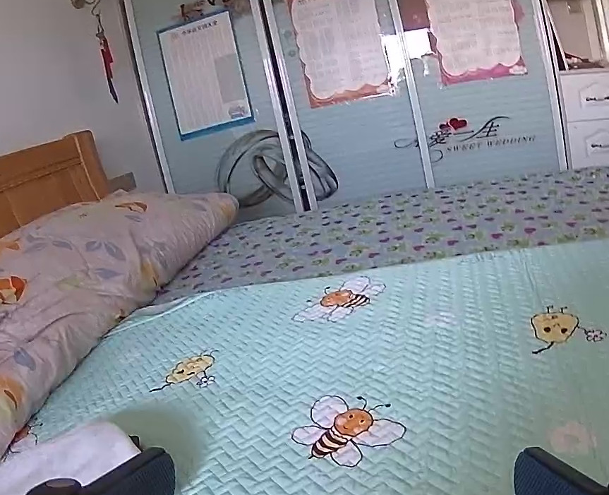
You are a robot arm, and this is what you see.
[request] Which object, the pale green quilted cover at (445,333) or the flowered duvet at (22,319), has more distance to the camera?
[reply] flowered duvet
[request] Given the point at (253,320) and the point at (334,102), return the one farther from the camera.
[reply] point at (334,102)
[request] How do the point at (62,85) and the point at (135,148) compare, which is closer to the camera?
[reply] point at (62,85)
